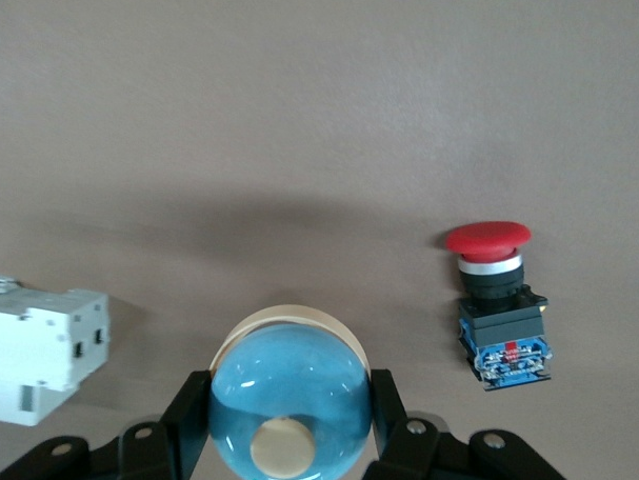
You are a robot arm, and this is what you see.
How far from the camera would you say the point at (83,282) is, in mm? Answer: 233
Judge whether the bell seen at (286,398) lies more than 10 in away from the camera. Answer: no
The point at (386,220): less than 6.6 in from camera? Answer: no
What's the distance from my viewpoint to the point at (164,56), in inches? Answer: 8.2
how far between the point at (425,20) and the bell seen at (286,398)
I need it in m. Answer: 0.184
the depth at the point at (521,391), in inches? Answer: 9.0
